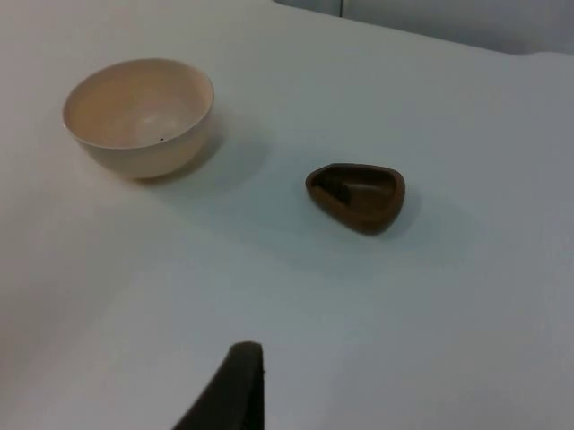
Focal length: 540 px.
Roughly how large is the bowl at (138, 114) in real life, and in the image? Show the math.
True span ≈ 14.1 cm
Opposite edges: (63, 118), (208, 118)
Span in the image = 208 - 63 = 145 px
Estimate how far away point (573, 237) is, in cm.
48.4
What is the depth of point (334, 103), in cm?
62.8
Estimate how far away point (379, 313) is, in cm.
44.4
